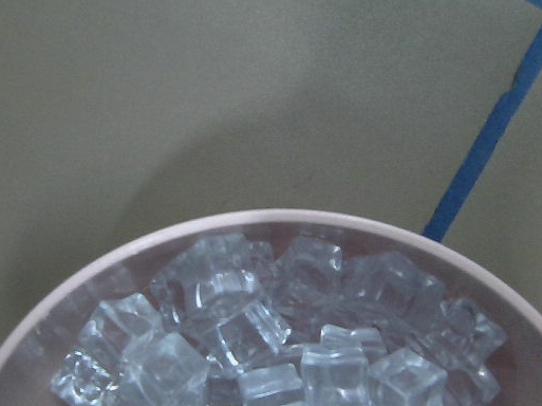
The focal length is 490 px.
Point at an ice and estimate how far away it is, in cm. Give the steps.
Position in the image: (276, 386)
Endpoints: (241, 392), (302, 381)
Span in the image = sqrt((302 - 241)^2 + (392 - 381)^2) = 62 px
True span ≈ 2.2 cm
Distance from the camera = focal length * true span / span in the image = 490 * 2.2 / 62 = 17.4 cm
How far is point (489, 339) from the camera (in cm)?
16.2
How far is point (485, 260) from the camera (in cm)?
23.1
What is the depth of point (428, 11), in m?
0.22
